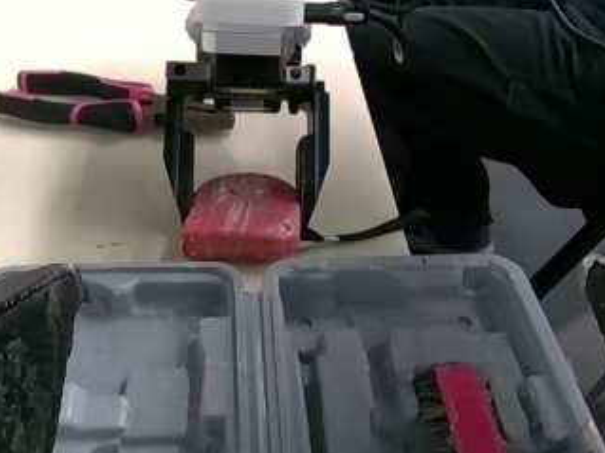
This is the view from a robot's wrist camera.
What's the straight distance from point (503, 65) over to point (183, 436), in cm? 74.2cm
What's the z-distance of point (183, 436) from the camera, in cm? 26.6cm
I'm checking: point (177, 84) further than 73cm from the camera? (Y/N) N
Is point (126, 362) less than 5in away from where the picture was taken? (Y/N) N
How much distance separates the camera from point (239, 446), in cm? 25.5cm
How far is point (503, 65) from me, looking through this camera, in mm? 897mm
